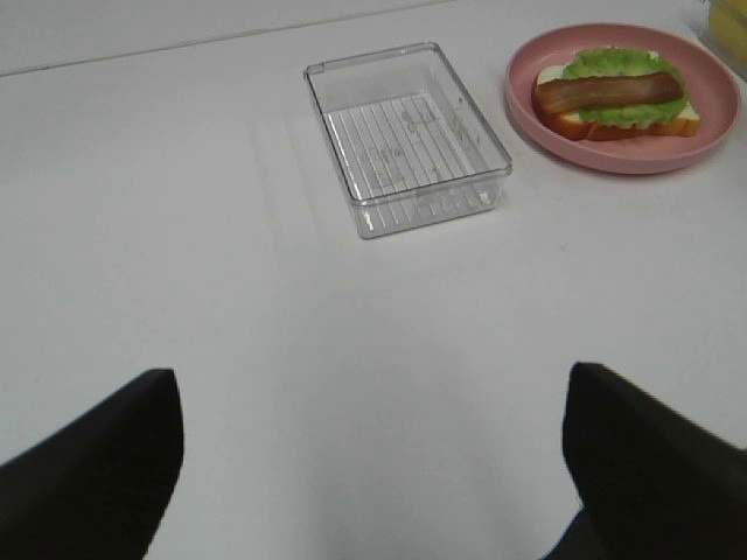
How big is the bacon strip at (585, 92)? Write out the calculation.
Actual span ≈ 12.7 cm
Edges: (536, 98), (678, 83)
Span in pixels = √((678 - 536)² + (98 - 83)²) = 143 px
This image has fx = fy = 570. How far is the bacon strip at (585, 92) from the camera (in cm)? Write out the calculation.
Distance from the camera = focal length × actual span / span in pixels = 570 × 12.7 / 143 = 50.6 cm
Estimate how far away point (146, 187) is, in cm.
51.8
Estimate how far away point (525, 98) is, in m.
0.568
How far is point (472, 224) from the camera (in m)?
0.479
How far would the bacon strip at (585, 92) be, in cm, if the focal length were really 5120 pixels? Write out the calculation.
Distance from the camera = focal length × actual span / span in pixels = 5120 × 12.7 / 143 = 454.7 cm
